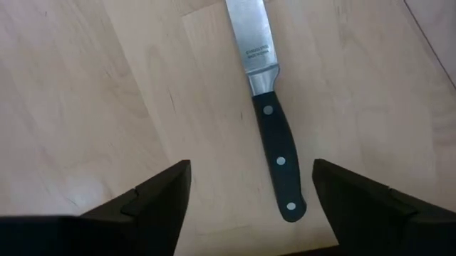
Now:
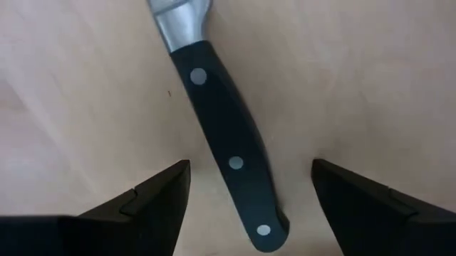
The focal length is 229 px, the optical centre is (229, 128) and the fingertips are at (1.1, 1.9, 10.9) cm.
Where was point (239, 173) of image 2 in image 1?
[279, 166]
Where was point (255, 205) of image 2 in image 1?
[287, 189]
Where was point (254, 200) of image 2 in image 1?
[287, 186]
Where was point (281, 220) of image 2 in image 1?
[302, 201]
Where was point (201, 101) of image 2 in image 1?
[264, 121]
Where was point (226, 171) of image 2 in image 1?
[271, 163]
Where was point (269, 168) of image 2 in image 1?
[296, 166]
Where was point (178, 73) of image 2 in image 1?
[253, 106]
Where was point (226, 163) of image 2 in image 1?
[274, 160]
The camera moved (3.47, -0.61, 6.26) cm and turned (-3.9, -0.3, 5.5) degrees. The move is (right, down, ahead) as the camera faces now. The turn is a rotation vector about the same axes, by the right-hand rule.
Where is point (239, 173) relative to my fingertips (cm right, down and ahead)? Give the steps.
Same point in image 1: (279, 166)
Lens distortion: small
Without the rotation = (279, 166) rotated by (3.9, 0.3, -5.5) degrees = (282, 145)
Parallax in x = 282 - 239 = 43 px
Pixels from centre = 282 - 229 = 53 px
Depth = (focal length * move right - pixels from centre * move ahead) / parallax = (229 * 3.47 - 53 * 6.26) / 43 = (794.63 - 331.78) / 43 = 462.85 / 43 = 10.8 cm
Right of the camera = (x - centre x) * depth / focal length = (239 - 229) * 10.8 / 229 = 0.5 cm
Down from the camera = (y - centre y) * depth / focal length = (173 - 128) * 10.8 / 229 = 2.1 cm
Offset = (right, down, depth) - fingertips = (0.5, 2.1, 10.8) - (1.1, 1.9, 10.9) = (-0.6, 0.2, -0.1) cm
Would the fingertips close on that exact spot? yes
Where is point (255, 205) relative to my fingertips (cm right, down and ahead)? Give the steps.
Same point in image 1: (287, 189)
Lens distortion: small
Without the rotation = (287, 189) rotated by (3.9, 0.3, -5.5) degrees = (292, 167)
Parallax in y = 167 - 205 = -38 px
Pixels from centre = 167 - 128 = 39 px
Depth = (focal length * move down - pixels from centre * move ahead) / parallax = (229 * (-0.61) - 39 * 6.26) / (-38) = (-139.69 - 244.14) / (-38) = -383.83 / (-38) = 10.1 cm
Right of the camera = (x - centre x) * depth / focal length = (255 - 229) * 10.1 / 229 = 1.1 cm
Down from the camera = (y - centre y) * depth / focal length = (205 - 128) * 10.1 / 229 = 3.4 cm
Offset = (right, down, depth) - fingertips = (1.1, 3.4, 10.1) - (1.1, 1.9, 10.9) = (0.0, 1.5, -0.8) cm
Would the fingertips close on that exact spot? maybe
